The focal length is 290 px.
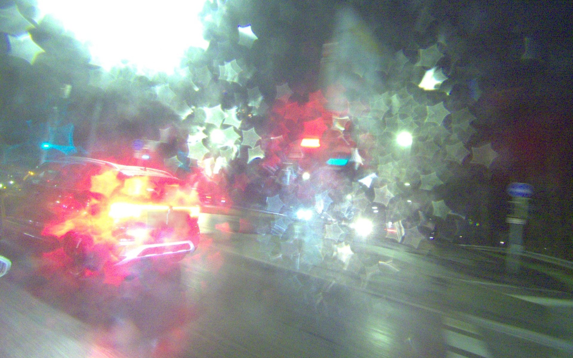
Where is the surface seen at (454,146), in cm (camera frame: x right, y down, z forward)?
(1347, -313, 2388)

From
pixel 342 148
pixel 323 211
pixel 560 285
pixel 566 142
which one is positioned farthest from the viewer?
pixel 566 142

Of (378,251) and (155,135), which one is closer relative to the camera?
(378,251)

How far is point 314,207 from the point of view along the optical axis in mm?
6707

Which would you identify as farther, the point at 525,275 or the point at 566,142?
the point at 566,142

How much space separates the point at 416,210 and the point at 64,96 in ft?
79.7

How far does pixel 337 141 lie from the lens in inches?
272

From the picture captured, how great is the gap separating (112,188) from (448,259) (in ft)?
48.0

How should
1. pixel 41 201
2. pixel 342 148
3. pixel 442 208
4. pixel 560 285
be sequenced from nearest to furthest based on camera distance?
pixel 41 201, pixel 342 148, pixel 560 285, pixel 442 208

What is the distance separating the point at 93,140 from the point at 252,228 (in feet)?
26.1

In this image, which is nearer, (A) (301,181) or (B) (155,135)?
(A) (301,181)

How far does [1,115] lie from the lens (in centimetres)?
3119

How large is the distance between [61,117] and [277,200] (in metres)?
56.7

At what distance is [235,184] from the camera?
3008 inches

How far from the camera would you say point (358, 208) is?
779 cm

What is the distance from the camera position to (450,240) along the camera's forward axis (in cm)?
3562

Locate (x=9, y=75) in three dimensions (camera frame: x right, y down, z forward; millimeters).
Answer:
(-29891, -11501, 31633)

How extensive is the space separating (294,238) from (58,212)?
27.5 feet

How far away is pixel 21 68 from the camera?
3232 centimetres

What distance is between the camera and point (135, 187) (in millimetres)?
3705

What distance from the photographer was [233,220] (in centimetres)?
1494

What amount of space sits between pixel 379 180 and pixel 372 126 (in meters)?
1.40

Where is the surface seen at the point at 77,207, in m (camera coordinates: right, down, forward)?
(-2.78, 0.26, 3.89)
